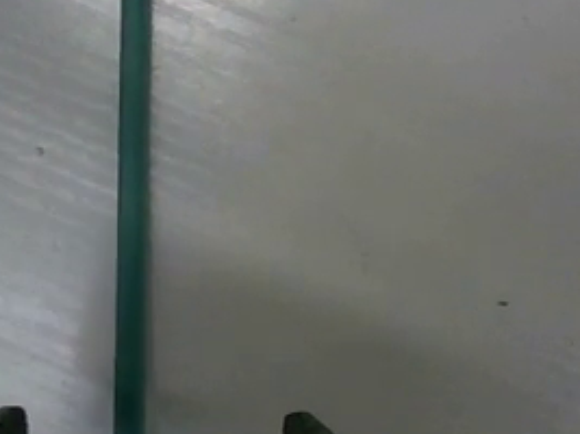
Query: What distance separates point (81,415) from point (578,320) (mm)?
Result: My estimate is 95 millimeters.
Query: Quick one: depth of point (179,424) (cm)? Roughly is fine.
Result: I'd say 16 centimeters.
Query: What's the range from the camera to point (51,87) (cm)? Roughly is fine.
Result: Somewhere near 15 centimeters.
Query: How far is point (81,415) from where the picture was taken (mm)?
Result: The depth is 164 millimeters.
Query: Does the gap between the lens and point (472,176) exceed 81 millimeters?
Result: Yes
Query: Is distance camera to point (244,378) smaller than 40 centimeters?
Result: Yes
